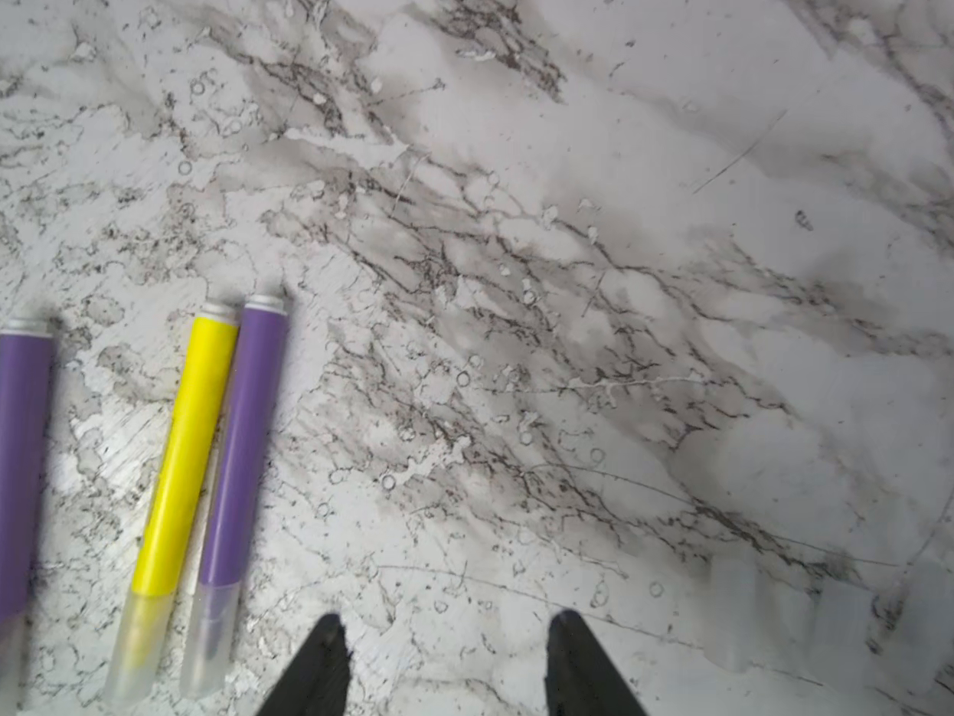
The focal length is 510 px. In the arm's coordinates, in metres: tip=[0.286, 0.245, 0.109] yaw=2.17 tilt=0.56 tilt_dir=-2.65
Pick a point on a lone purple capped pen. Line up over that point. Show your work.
Lone purple capped pen: pixel (10, 465)
Spot straight below the gripper: (436, 524)
Gap right in the image ≈ -0.150 m
Gap up in the image ≈ 0.021 m
Image right, in the arm's axes = (cos(yaw), sin(yaw)) = (cos(2.17), sin(2.17)) = (-0.564, 0.826)
Image up, in the arm's axes = (-sin(yaw), cos(yaw)) = (-0.826, -0.564)
Move = gap right × image right + gap up × image up = -0.150 × (-0.564, 0.826) + 0.021 × (-0.826, -0.564) = (0.067, -0.136) m
New position = tip + move = (0.286, 0.245) + (0.067, -0.136) = (0.353, 0.109) m
Length of the move = √(0.067² + (-0.136)²) = 0.152 m
Lined up before moving (within 0.02 m)? 0.152 ≥ 0.02, so no
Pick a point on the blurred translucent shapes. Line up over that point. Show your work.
Blurred translucent shapes: pixel (928, 618)
Spot straight below the gripper: (436, 524)
Gap right in the image ≈ 0.197 m
Gap up in the image ≈ -0.035 m
Image right, in the arm's axes = (cos(yaw), sin(yaw)) = (cos(2.17), sin(2.17)) = (-0.564, 0.826)
Image up, in the arm's axes = (-sin(yaw), cos(yaw)) = (-0.826, -0.564)
Move = gap right × image right + gap up × image up = 0.197 × (-0.564, 0.826) + (-0.035) × (-0.826, -0.564) = (-0.082, 0.182) m
New position = tip + move = (0.286, 0.245) + (-0.082, 0.182) = (0.204, 0.427) m
Length of the move = √((-0.082)² + 0.182²) = 0.200 m
Lined up before moving (within 0.02 m)? 0.200 ≥ 0.02, so no
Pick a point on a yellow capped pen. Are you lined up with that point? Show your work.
Yellow capped pen: pixel (185, 458)
Spot straight below the gripper: (436, 524)
Gap right in the image ≈ -0.091 m
Gap up in the image ≈ 0.025 m
Image right, in the arm's axes = (cos(yaw), sin(yaw)) = (cos(2.17), sin(2.17)) = (-0.564, 0.826)
Image up, in the arm's axes = (-sin(yaw), cos(yaw)) = (-0.826, -0.564)
Move = gap right × image right + gap up × image up = -0.091 × (-0.564, 0.826) + 0.025 × (-0.826, -0.564) = (0.031, -0.089) m
New position = tip + move = (0.286, 0.245) + (0.031, -0.089) = (0.317, 0.156) m
Length of the move = √(0.031² + (-0.089)²) = 0.094 m
Lined up (within 0.02 m)? 0.094 ≥ 0.02, so no
